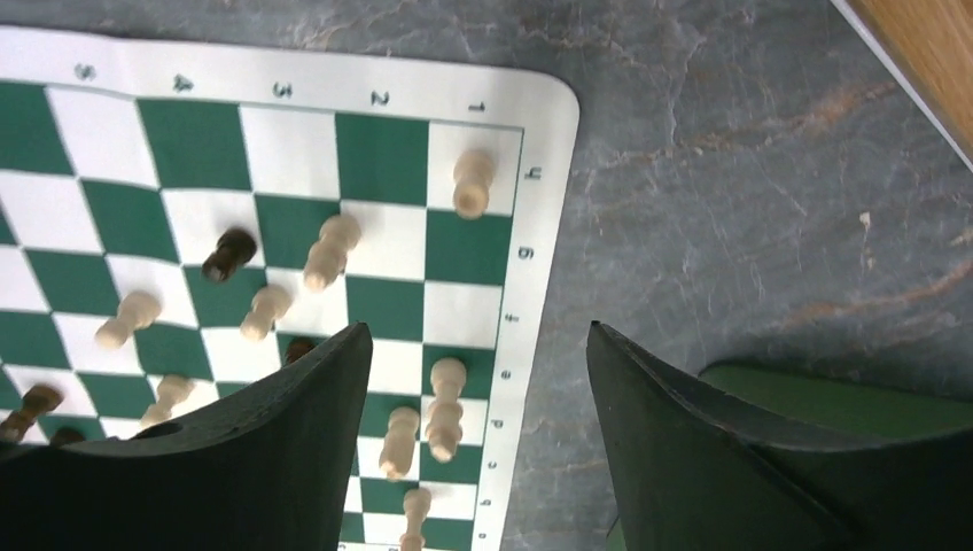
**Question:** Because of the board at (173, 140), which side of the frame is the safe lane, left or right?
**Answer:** right

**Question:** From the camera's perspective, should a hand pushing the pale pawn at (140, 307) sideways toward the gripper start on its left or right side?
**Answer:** left

